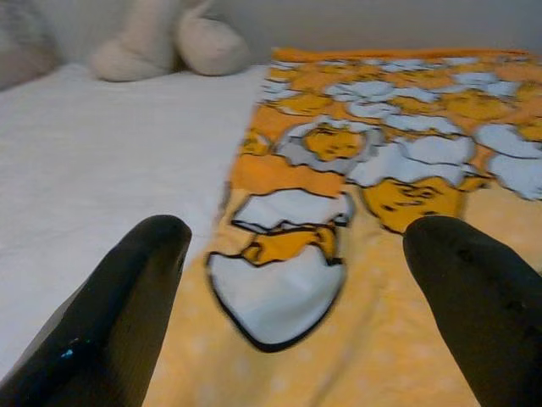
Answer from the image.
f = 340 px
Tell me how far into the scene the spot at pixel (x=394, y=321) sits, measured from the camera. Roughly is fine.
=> 0.27m
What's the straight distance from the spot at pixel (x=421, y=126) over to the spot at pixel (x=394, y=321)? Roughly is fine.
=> 0.43m
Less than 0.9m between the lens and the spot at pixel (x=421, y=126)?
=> yes
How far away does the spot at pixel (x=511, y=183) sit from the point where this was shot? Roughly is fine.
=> 0.42m
